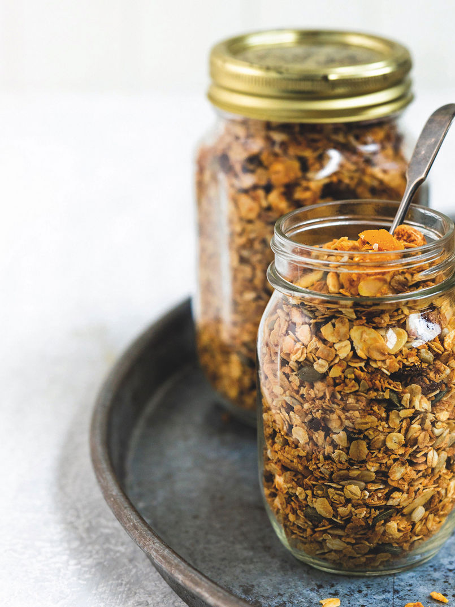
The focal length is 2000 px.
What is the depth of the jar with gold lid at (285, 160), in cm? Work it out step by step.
Opposite edges: (290, 29), (253, 414)
Real span ~ 15.9 cm
Apparent span = sqrt((290 - 253)**2 + (414 - 29)**2) = 387 px
Depth = focal length * real span / apparent span = 2000 * 15.9 / 387 = 82.2 cm
